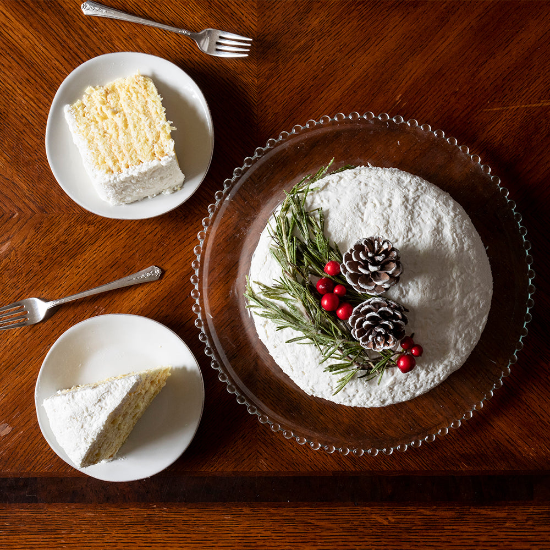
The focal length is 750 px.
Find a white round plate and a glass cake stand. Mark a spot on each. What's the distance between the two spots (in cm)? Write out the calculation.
White round plate: at (125, 357), depth ~ 73.0 cm
Glass cake stand: at (241, 245), depth ~ 70.3 cm
Offset in the image plane ~ 15.7 cm
Depth offset = 73.0 - 70.3 = 2.7 cm
Straight-line distance = sqrt(offset in the image plane**2 + depth offset**2) = sqrt(15.7**2 + 2.7**2) = 15.9 cm
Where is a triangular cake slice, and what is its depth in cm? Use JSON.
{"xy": [102, 414], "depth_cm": 69.0}
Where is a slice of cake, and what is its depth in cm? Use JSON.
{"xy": [125, 140], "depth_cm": 70.4}
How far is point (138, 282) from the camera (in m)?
0.736
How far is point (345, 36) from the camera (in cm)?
74.0
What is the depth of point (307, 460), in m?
0.735
